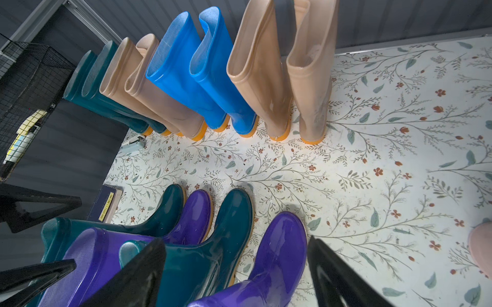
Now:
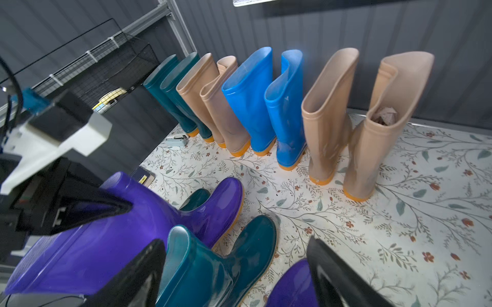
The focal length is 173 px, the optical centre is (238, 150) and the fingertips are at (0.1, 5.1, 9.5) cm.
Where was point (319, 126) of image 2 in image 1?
[252, 85]
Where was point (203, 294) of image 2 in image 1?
[186, 288]
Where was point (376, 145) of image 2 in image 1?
[307, 88]
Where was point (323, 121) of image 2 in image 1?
[255, 79]
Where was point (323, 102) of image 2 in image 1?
[246, 60]
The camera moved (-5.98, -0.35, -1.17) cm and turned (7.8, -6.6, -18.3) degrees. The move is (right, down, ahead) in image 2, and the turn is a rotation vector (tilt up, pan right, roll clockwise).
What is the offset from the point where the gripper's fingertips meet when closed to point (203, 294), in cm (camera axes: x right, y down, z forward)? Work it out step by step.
Match in image 1: (186, 288)
Lens distortion: small
With the camera's turn undone = (186, 288) rotated by (-7.8, 6.6, 18.3) degrees = (155, 300)
Parallax in x = 155 - 203 = -48 px
Pixels from centre = 155 - 238 = -83 px
Depth = (focal length · move right - pixels from centre · move ahead) / parallax = (173 · (-5.98) - (-83) · (-1.17)) / (-48) = (-1034.54 - 97.11) / (-48) = -1131.65 / (-48) = 23.6 cm
Right of the camera ≈ -4.7 cm
Down from the camera ≈ 18.5 cm
From the fingertips = (right, down, depth) - fingertips = (-4.7, 18.5, 23.6) - (0.1, 5.1, 9.5) = (-4.8, 13.4, 14.1) cm
Is that point where the fingertips would close? no
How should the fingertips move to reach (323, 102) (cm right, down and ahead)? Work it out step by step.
Match in image 1: (246, 60)
Lens distortion: small
With the camera's turn undone = (246, 60) rotated by (-7.8, 6.6, 18.3) degrees = (288, 96)
Parallax in x = 288 - 323 = -35 px
Pixels from centre = 288 - 238 = 50 px
Depth = (focal length · move right - pixels from centre · move ahead) / parallax = (173 · (-5.98) - 50 · (-1.17)) / (-35) = (-1034.54 - (-58.5)) / (-35) = -976.04 / (-35) = 27.9 cm
Right of the camera ≈ 13.7 cm
Down from the camera ≈ -7.2 cm
From the fingertips = (right, down, depth) - fingertips = (13.7, -7.2, 27.9) - (0.1, 5.1, 9.5) = (13.6, -12.3, 18.4) cm
Is that point where the fingertips would close? no
